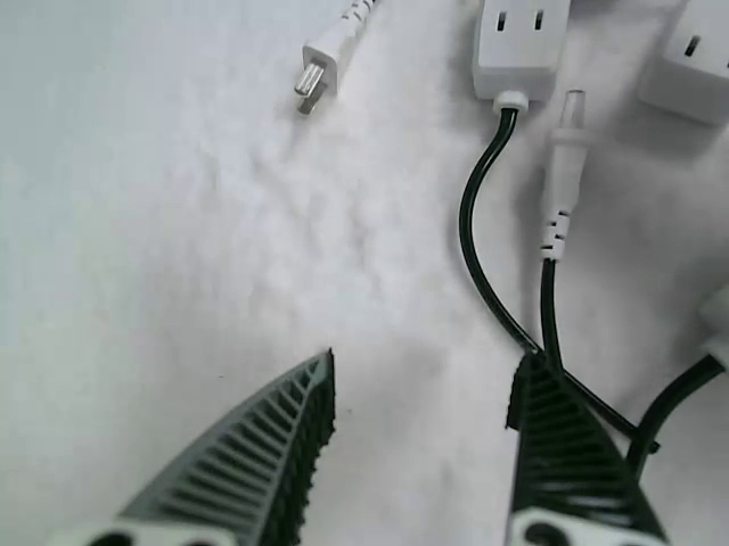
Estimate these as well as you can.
<question>Give me the depth of the outlet block near (522, 40).</question>
<answer>5.8 in</answer>
<question>3 in: is the spot at (42, 139) farther than that from the camera?</question>
<answer>yes</answer>
<question>Is the spot at (632, 190) farther from the camera than the spot at (441, 47)?</question>
<answer>no</answer>
<question>please estimate depth for the loose white plug near (325, 63)</question>
<answer>6.5 in</answer>
<question>Report the depth value at the spot at (304, 206).</question>
<answer>6.7 in</answer>
<question>How far are the loose white plug near (325, 63) and the spot at (517, 247) from each other?</question>
<answer>3.3 in</answer>
<question>Estimate depth: the spot at (80, 101).</question>
<answer>8.1 in</answer>
